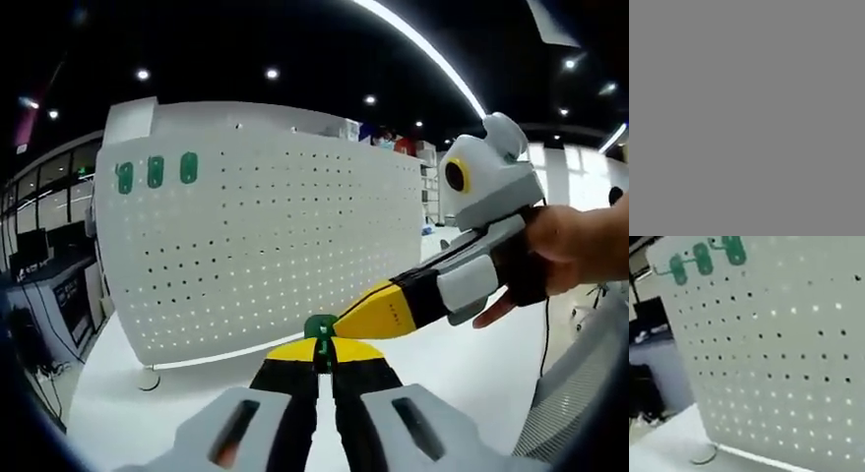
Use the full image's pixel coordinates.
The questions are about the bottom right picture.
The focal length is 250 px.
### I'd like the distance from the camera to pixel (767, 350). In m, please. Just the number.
0.312

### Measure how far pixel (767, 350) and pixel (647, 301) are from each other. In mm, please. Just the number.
2782

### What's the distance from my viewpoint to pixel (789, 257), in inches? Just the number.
9.9

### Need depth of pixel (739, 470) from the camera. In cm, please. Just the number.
37.8

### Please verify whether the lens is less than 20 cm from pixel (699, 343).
Nope.

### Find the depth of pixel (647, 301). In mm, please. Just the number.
2767

